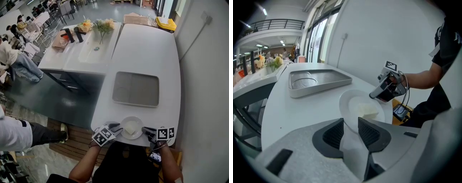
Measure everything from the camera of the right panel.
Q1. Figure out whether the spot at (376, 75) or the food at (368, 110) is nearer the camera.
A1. the food at (368, 110)

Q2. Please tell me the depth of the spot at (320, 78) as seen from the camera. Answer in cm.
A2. 25.5 cm

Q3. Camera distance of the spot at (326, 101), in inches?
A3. 6.3 in

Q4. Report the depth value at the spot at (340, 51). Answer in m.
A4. 0.721 m

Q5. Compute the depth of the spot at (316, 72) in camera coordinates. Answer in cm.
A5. 32.5 cm

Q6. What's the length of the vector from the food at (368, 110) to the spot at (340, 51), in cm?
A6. 91.1 cm

